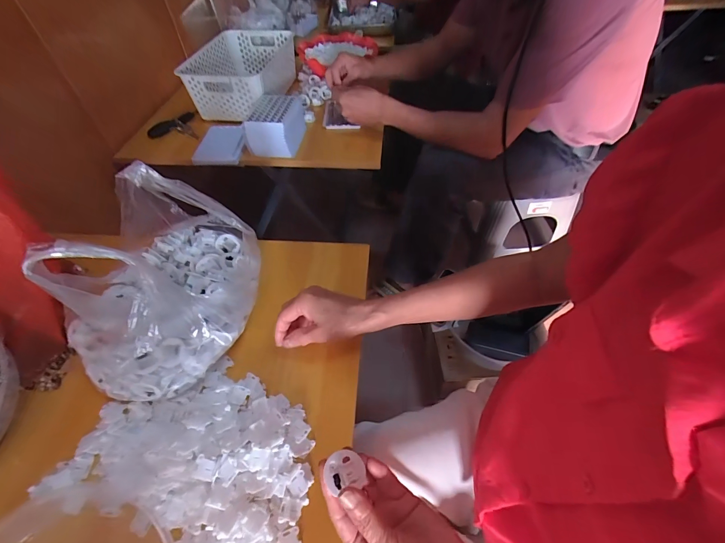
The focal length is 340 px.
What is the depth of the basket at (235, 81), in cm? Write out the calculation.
Edge pixels: (174, 72), (296, 72)
Physical size ≈ 31.2 cm
Apparent size = 296 - 174 = 122 px
Depth = focal length × physical size / apparent size = 340 × 31.2 / 122 = 87.0 cm
